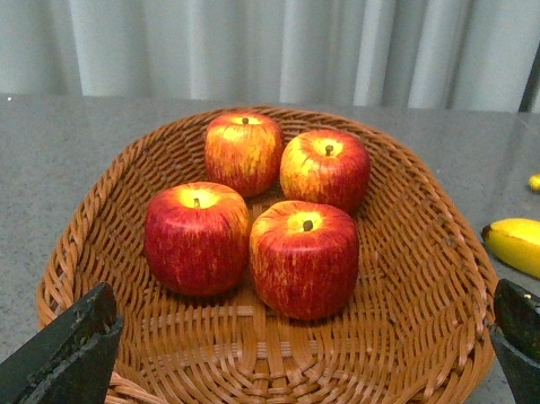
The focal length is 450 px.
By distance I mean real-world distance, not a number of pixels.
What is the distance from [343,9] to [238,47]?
0.520 feet

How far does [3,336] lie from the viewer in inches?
10.80

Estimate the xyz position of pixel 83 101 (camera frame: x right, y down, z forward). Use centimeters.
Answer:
(-27.2, -14.7, 64.2)

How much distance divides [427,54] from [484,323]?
20.08 inches

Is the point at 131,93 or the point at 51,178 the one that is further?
the point at 131,93

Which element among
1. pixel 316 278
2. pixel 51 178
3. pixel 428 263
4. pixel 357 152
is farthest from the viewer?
pixel 51 178

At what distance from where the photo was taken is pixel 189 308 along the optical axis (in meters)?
0.282

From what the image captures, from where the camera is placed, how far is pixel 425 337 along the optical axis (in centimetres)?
24.6

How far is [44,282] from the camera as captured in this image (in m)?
0.223

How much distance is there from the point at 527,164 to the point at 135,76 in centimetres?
53.9

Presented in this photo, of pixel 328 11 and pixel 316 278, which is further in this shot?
pixel 328 11

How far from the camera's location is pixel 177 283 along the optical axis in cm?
26.8

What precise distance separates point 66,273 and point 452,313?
7.86 inches

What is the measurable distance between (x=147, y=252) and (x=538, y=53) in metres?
0.627

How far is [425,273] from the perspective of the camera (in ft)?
0.908

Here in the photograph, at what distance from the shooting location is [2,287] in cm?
31.1

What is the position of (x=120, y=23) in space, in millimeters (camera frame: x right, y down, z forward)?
(-211, -253, 622)

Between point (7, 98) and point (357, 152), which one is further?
point (7, 98)

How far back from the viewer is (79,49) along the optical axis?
24.89 inches

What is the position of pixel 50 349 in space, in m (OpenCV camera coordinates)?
(-0.037, 0.025, 0.074)

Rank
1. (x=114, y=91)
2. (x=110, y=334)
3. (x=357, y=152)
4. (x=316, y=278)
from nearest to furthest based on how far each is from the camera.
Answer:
(x=110, y=334) < (x=316, y=278) < (x=357, y=152) < (x=114, y=91)

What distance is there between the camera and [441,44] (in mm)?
619

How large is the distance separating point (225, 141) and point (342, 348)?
0.589 feet
